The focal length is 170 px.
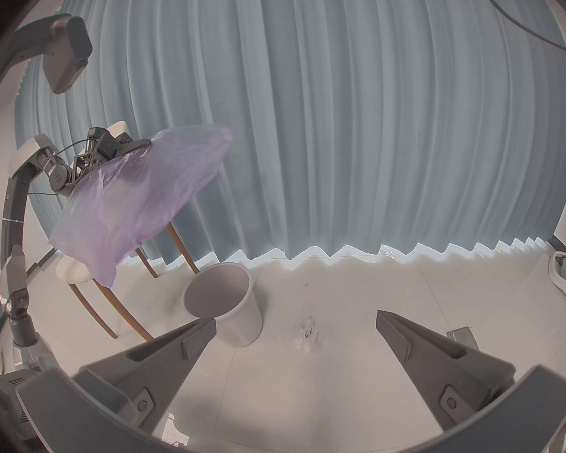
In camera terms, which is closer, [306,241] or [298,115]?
[298,115]

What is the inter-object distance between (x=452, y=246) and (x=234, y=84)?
53.63 inches

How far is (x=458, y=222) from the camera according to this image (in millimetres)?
648

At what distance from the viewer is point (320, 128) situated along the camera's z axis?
0.54 metres

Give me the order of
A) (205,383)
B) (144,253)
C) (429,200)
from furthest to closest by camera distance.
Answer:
(144,253), (429,200), (205,383)

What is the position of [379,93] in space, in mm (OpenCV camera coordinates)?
(314, -449, 449)

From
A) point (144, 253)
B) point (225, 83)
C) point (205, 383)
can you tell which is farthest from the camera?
point (144, 253)

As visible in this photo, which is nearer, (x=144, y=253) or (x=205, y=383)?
(x=205, y=383)

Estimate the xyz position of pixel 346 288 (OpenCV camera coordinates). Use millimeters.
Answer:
(267, 259, 678)

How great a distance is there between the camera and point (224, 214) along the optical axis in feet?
2.68

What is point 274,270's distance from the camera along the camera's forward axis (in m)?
0.82

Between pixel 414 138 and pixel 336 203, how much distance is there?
0.40 metres

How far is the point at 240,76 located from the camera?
49.0 cm

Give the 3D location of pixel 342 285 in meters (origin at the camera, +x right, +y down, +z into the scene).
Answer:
(0.252, 0.251, 0.689)

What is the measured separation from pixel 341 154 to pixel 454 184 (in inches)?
21.96

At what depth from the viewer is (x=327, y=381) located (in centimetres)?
39.1

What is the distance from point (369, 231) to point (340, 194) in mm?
243

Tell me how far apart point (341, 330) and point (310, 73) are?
0.86m

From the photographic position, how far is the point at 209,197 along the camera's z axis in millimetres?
764

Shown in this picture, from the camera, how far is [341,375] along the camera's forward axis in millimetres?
400

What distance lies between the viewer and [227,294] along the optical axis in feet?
2.02

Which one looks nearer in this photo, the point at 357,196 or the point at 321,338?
the point at 321,338

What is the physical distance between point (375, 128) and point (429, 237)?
2.083ft
